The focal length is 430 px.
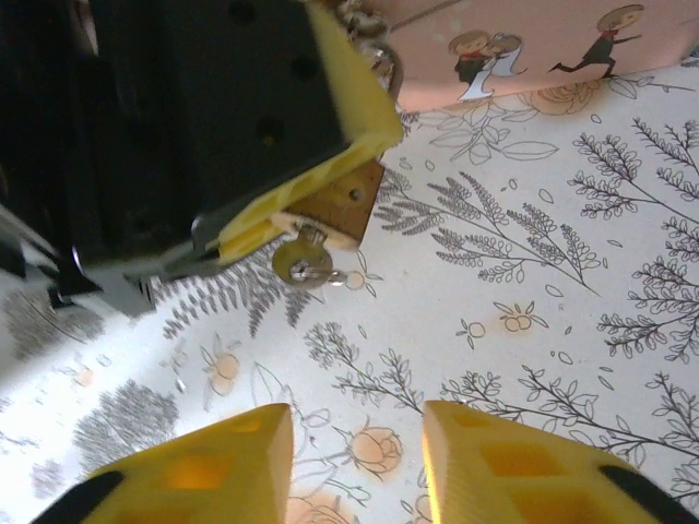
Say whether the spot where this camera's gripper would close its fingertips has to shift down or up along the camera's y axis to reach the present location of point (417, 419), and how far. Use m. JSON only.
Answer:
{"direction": "down", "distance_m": 0.022}

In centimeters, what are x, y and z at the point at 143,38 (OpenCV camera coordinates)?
(-4.2, -4.5, 8.6)

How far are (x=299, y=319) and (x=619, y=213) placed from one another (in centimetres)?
12.8

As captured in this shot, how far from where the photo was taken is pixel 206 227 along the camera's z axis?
3.26 inches

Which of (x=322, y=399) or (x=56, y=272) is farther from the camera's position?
(x=322, y=399)

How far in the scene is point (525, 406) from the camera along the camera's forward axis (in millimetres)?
145

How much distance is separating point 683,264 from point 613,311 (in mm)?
27

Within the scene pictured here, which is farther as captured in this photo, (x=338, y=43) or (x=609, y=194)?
(x=609, y=194)

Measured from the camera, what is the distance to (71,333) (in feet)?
0.696

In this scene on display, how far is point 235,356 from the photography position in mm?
182

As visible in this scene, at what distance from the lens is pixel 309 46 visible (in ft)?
0.301

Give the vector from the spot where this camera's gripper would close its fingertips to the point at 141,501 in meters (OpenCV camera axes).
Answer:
(-0.030, -0.002, -0.035)

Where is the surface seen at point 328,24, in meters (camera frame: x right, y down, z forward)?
(-0.005, -0.054, 0.097)

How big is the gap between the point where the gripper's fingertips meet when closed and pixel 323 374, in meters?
0.077

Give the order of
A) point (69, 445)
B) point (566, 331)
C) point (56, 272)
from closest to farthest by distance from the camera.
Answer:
1. point (56, 272)
2. point (566, 331)
3. point (69, 445)

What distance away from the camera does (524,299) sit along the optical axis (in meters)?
0.154

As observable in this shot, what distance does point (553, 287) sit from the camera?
0.499 feet

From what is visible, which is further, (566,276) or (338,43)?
(566,276)

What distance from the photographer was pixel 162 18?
0.085 metres

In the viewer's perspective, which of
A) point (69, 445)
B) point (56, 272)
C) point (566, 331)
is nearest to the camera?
point (56, 272)

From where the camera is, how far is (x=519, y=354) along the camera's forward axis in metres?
0.150

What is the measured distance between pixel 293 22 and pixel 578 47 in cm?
11.3

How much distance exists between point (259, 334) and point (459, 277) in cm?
8.6

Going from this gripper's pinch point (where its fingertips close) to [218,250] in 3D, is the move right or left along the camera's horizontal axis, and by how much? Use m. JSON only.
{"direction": "left", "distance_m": 0.034}

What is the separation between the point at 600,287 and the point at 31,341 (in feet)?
0.868

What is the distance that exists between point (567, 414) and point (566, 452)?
0.277ft

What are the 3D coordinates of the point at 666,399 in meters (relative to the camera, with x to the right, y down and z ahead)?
(0.100, 0.044, 0.134)
